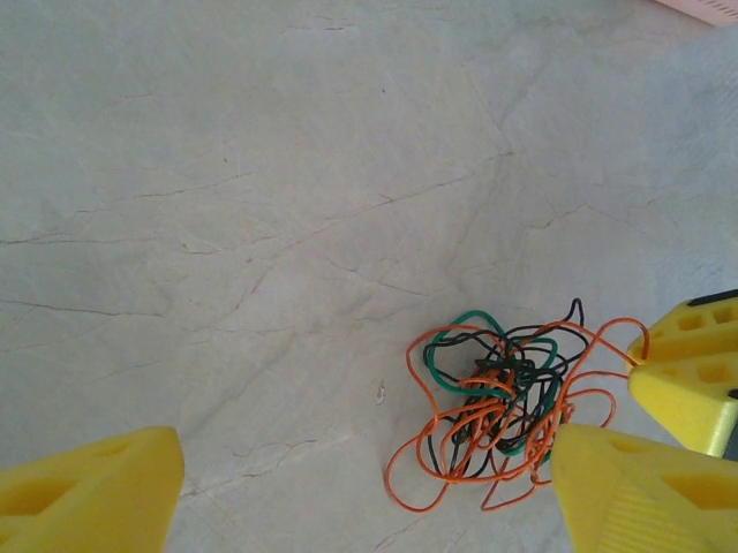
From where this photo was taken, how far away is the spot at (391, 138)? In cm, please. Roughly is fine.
Around 22 centimetres
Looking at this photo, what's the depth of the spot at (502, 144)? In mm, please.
Around 262 millimetres
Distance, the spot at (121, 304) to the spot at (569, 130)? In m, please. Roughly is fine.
Around 0.29 metres
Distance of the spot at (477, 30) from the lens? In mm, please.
Around 250 millimetres
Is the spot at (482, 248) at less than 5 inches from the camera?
No
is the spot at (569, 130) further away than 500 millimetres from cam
No
